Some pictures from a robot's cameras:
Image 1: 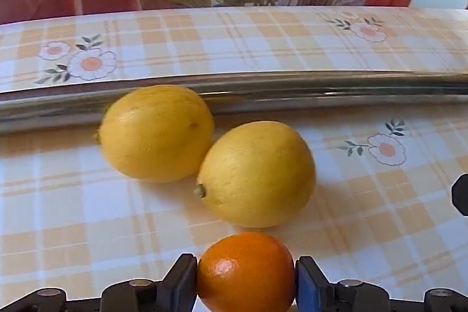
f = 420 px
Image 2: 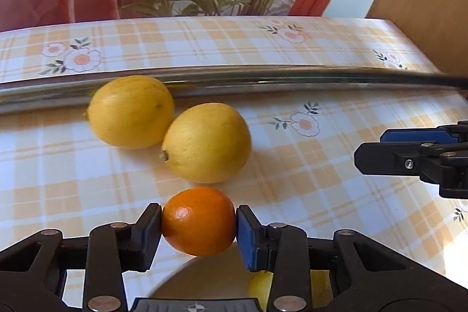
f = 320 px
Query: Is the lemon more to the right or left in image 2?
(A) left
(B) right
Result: (A)
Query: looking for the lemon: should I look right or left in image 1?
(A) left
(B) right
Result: (A)
